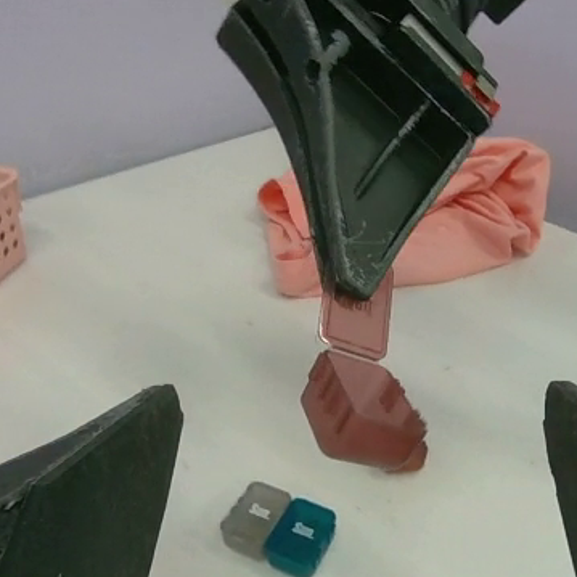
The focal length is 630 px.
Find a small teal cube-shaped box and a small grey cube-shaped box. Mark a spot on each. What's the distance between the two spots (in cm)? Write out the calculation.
Small teal cube-shaped box: at (301, 537), depth ≈ 34.3 cm
Small grey cube-shaped box: at (257, 510), depth ≈ 35.6 cm
Offset in the image plane ≈ 2.8 cm
Depth offset = 35.6 - 34.3 = 1.3 cm
Distance = sqrt(offset in the image plane^2 + depth offset^2) = sqrt(2.8^2 + 1.3^2) = 3.1 cm
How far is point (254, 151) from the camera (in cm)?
84.1
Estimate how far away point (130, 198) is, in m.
0.70
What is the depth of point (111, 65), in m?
0.74
